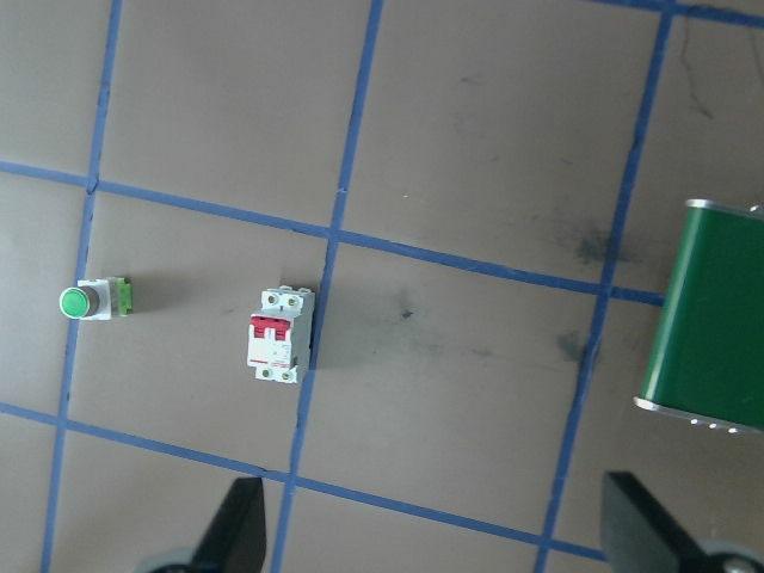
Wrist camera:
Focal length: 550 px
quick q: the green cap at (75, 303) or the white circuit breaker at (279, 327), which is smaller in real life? The green cap
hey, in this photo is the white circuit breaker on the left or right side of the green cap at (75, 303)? Right
